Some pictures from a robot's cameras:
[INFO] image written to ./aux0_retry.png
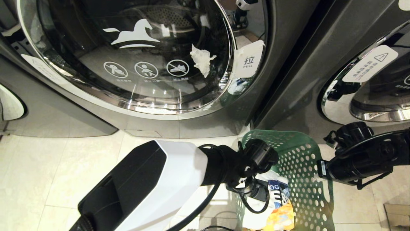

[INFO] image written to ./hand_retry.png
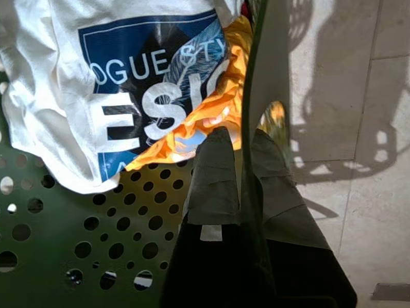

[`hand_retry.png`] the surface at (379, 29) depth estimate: 38 cm.
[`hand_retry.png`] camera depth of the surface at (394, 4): 35 cm.
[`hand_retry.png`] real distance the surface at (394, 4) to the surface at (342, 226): 48 cm.
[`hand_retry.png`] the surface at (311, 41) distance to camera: 40 cm.
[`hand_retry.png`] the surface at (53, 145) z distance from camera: 25 cm.
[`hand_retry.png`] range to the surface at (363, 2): 36 cm.
